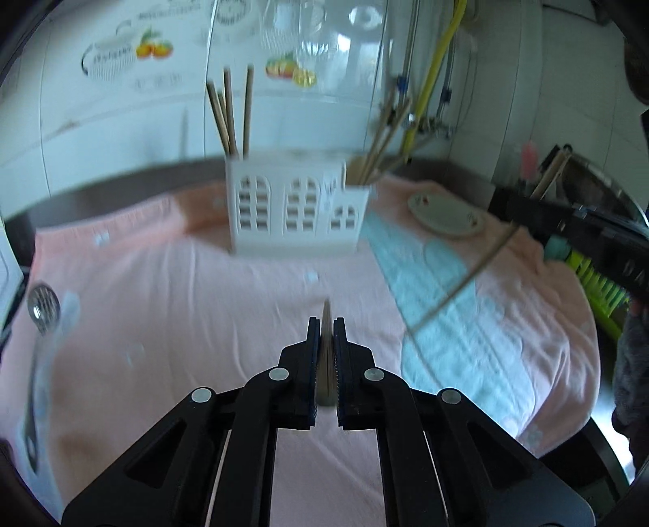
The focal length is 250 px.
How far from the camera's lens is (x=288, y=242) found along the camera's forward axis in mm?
339

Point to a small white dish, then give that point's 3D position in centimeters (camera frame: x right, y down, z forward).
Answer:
[446,212], at (28.7, -11.9, 54.5)

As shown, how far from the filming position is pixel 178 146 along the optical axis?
1.076 ft

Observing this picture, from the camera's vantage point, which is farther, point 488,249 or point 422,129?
point 422,129

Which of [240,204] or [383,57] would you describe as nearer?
[240,204]

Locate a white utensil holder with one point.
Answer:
(299, 206)

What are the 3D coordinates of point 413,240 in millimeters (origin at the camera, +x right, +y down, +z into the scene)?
(162, -41, 449)

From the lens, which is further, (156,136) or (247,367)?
(156,136)

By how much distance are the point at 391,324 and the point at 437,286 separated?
117 mm

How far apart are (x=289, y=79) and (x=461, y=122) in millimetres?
514

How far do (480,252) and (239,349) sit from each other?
18.34 inches

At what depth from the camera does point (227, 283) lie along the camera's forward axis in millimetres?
295

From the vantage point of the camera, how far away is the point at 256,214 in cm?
30.7

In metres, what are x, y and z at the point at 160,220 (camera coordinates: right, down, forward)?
(-0.265, -0.067, 0.330)

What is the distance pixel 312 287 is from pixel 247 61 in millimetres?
376

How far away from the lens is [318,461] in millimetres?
149

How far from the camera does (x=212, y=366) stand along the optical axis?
7.98 inches

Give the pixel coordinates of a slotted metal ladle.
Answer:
(40, 324)

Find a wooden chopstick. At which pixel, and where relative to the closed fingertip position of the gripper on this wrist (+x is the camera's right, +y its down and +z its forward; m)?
(325, 360), offset (0.000, 0.015, -0.012)

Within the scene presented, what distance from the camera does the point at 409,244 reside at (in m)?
0.435

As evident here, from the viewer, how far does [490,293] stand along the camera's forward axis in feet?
1.132
